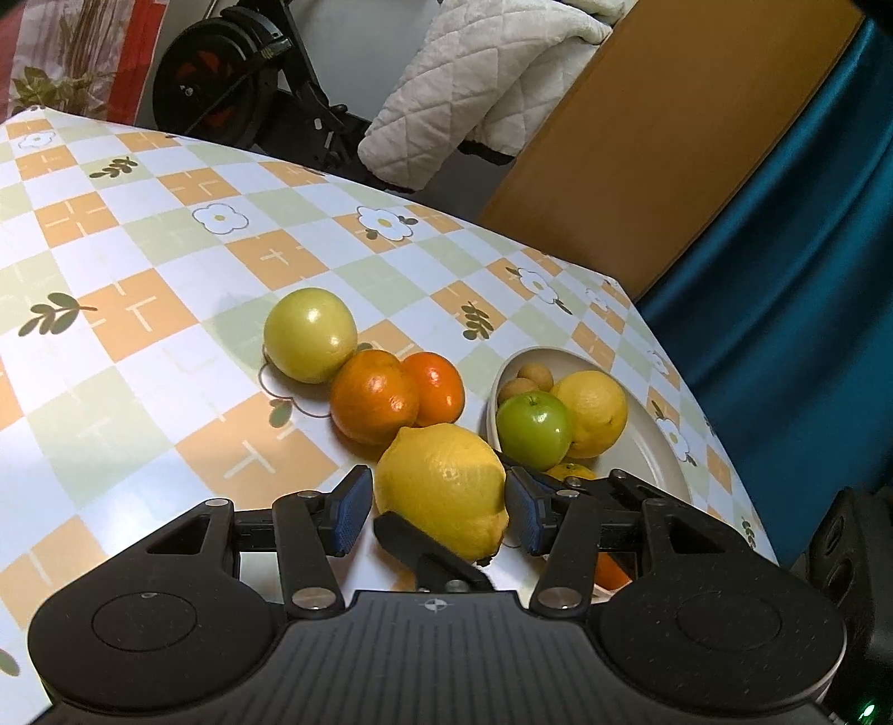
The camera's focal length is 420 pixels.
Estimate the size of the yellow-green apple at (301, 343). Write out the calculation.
Physical size: about 4.8 cm
Endpoints: (278, 371), (340, 298)
Size in pixels = sqrt((340 - 278)^2 + (371 - 298)^2) = 96 px
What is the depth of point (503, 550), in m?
0.210
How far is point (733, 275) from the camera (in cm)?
56.1
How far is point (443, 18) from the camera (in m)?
0.603
